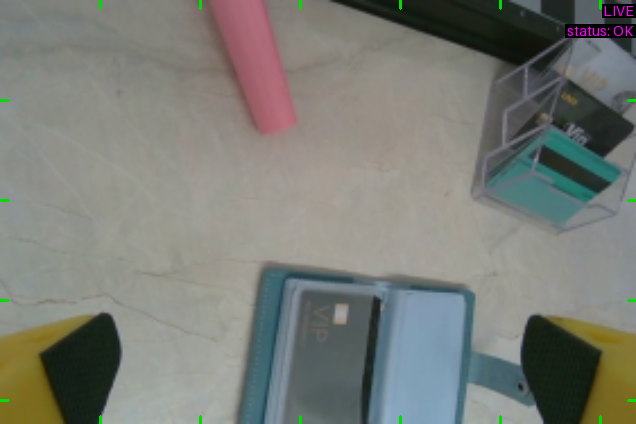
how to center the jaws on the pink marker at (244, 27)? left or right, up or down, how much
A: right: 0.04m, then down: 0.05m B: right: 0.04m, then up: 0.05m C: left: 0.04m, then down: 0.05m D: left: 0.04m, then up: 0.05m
D
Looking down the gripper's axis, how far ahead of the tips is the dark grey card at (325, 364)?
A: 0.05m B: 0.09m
B
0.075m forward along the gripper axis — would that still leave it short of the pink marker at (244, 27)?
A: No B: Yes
B
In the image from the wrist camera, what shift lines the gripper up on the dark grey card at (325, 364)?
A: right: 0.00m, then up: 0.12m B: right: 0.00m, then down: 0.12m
B
